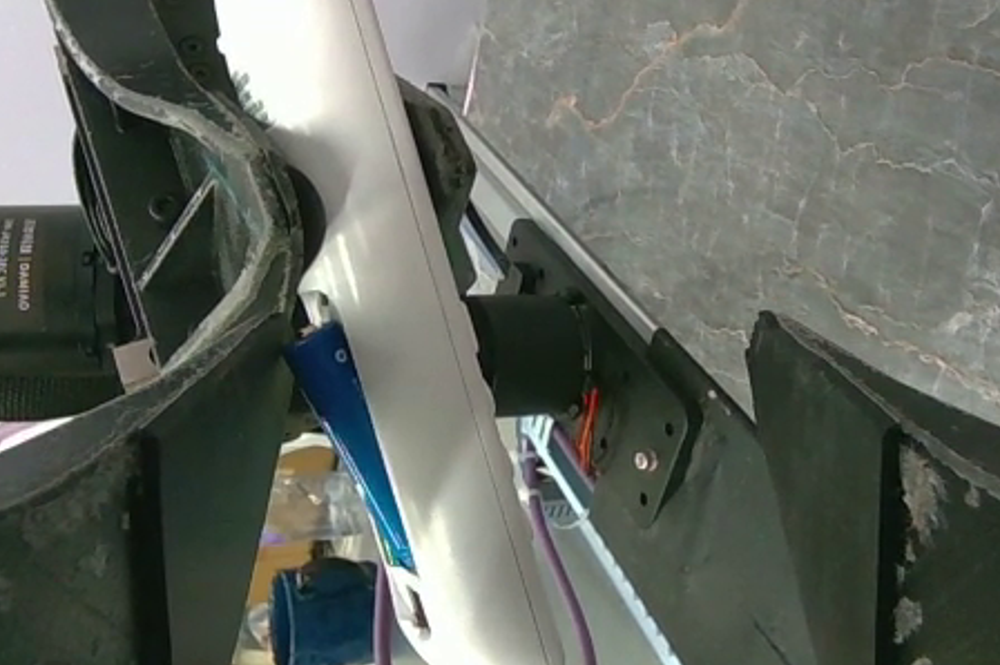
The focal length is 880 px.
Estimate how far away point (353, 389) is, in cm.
14.0
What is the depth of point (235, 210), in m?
0.139
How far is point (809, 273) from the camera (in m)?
0.327
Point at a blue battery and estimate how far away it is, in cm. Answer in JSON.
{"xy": [320, 358], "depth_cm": 14.0}
